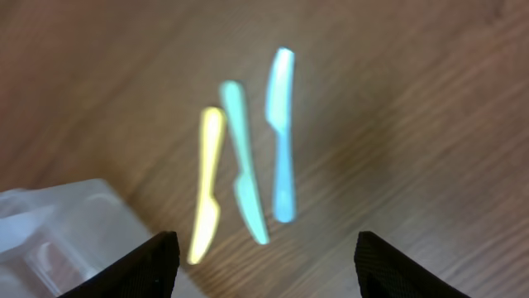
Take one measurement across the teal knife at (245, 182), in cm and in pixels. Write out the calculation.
Actual size ≈ 17.5 cm
Opposite edges: (228, 80), (256, 241)
Apparent size = sqrt((256 - 228)^2 + (241 - 80)^2) = 163 px
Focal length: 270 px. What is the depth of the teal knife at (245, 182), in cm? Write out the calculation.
Depth = focal length * actual size / apparent size = 270 * 17.5 / 163 = 29.0 cm
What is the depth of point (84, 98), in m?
0.311
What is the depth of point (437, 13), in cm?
24.1
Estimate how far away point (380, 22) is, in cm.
25.0
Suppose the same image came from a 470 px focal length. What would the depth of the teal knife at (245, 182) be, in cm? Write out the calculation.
Depth = focal length * actual size / apparent size = 470 * 17.5 / 163 = 50.5 cm
